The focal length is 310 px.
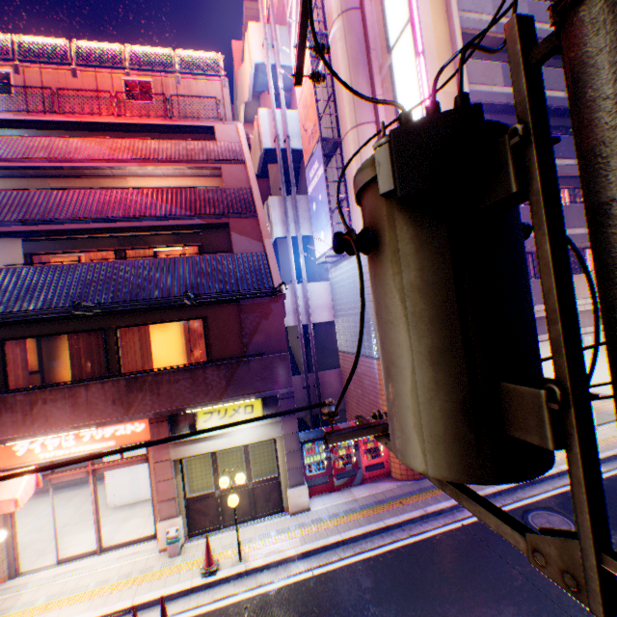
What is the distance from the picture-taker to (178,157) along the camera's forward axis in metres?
13.3

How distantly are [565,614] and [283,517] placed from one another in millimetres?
7205

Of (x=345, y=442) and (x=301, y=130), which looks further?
(x=301, y=130)

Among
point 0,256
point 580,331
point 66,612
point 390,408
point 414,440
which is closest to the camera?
point 414,440

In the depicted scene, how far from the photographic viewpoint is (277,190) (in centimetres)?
2012

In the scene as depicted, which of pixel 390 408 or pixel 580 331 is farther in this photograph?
pixel 580 331

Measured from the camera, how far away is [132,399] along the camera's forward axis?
8.49m

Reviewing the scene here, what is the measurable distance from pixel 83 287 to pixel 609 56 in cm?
1078

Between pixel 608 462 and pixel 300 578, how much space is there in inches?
467

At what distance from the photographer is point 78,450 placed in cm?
898

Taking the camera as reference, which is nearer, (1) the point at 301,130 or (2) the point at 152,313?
(2) the point at 152,313

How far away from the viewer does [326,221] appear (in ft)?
42.7

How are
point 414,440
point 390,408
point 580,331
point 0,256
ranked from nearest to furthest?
point 414,440 < point 390,408 < point 0,256 < point 580,331

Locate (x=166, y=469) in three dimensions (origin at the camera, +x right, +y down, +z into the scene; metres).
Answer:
(-4.35, 4.94, 9.43)

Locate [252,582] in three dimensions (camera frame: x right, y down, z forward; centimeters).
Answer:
(-146, 708, 797)

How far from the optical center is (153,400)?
339 inches

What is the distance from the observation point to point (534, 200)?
1150 millimetres

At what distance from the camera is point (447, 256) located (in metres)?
1.39

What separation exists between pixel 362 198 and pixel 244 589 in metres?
10.0

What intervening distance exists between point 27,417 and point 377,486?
35.9ft

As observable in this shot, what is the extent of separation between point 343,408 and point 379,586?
8.76 m

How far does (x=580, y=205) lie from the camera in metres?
13.9

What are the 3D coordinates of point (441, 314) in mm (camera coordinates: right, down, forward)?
(602, 28, 1400)
